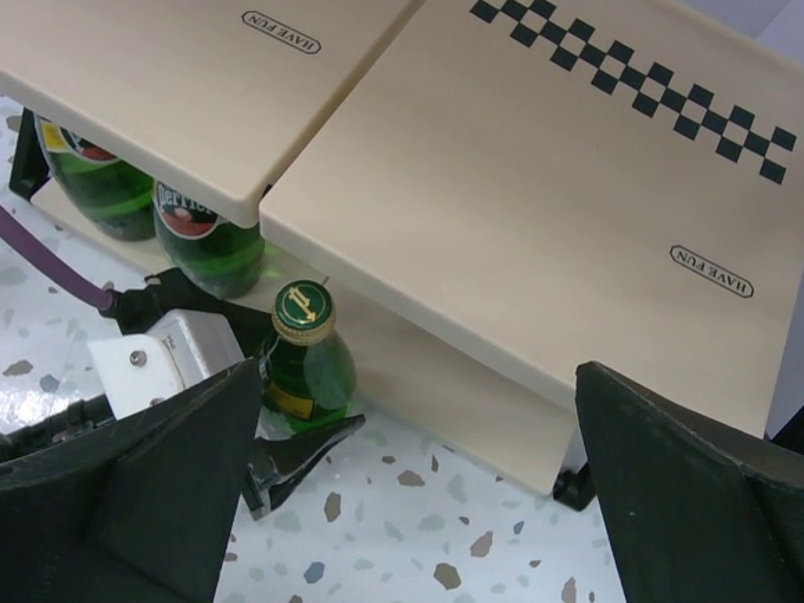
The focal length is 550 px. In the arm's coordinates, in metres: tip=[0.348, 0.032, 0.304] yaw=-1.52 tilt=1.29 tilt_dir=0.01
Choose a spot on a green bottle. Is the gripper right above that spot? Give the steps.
Green bottle: pixel (307, 366)
Spot straight below the gripper: (365, 485)
Gap right in the picture ≈ -0.039 m
Gap up in the picture ≈ 0.042 m
Picture right, in the arm's axes = (cos(yaw), sin(yaw)) = (cos(-1.52), sin(-1.52)) = (0.051, -0.999)
Picture up, in the arm's axes = (-sin(yaw), cos(yaw)) = (0.999, 0.051)
Move = gap right × picture right + gap up × picture up = -0.039 × (0.051, -0.999) + 0.042 × (0.999, 0.051) = (0.040, 0.041) m
New position = tip + move = (0.348, 0.032) + (0.040, 0.041) = (0.388, 0.073) m
Distance to move = √(0.040² + 0.041²) = 0.057 m
Lined up (within 0.02 m)? 0.057 ≥ 0.02, so no
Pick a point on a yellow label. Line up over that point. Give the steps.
Yellow label: pixel (297, 405)
Spot straight below the gripper: (365, 485)
Gap right in the picture ≈ -0.045 m
Gap up in the picture ≈ 0.028 m
Picture right, in the arm's axes = (cos(yaw), sin(yaw)) = (cos(-1.52), sin(-1.52)) = (0.051, -0.999)
Picture up, in the arm's axes = (-sin(yaw), cos(yaw)) = (0.999, 0.051)
Move = gap right × picture right + gap up × picture up = -0.045 × (0.051, -0.999) + 0.028 × (0.999, 0.051) = (0.026, 0.046) m
New position = tip + move = (0.348, 0.032) + (0.026, 0.046) = (0.374, 0.078) m
Distance to move = √(0.026² + 0.046²) = 0.053 m
Lined up to begin with (within 0.02 m)? 0.053 ≥ 0.02, so no
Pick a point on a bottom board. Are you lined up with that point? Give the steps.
Bottom board: pixel (415, 376)
Spot straight below the gripper: (365, 485)
Gap right in the picture ≈ 0.034 m
Gap up in the picture ≈ 0.078 m
Picture right, in the arm's axes = (cos(yaw), sin(yaw)) = (cos(-1.52), sin(-1.52)) = (0.051, -0.999)
Picture up, in the arm's axes = (-sin(yaw), cos(yaw)) = (0.999, 0.051)
Move = gap right × picture right + gap up × picture up = 0.034 × (0.051, -0.999) + 0.078 × (0.999, 0.051) = (0.080, -0.030) m
New position = tip + move = (0.348, 0.032) + (0.080, -0.030) = (0.428, 0.002) m
Distance to move = √(0.080² + (-0.030)²) = 0.085 m
Lined up (within 0.02 m)? 0.085 ≥ 0.02, so no
